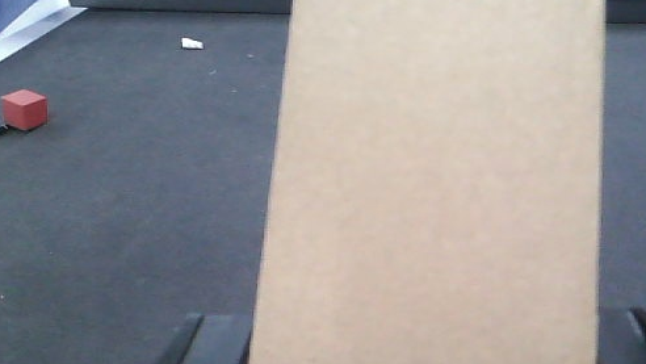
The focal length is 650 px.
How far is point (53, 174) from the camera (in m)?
0.727
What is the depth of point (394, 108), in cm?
9.3
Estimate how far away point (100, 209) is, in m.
0.663
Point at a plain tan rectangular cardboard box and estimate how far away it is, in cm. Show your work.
Pixel: (423, 360)
Opposite edges: (270, 195), (598, 204)
Span in pixels = √((598 − 270)² + (204 − 195)²) = 328 px
Real span ≈ 4.6 cm
Depth = focal length × real span ÷ span in pixels = 650 × 4.6 ÷ 328 = 9.1 cm
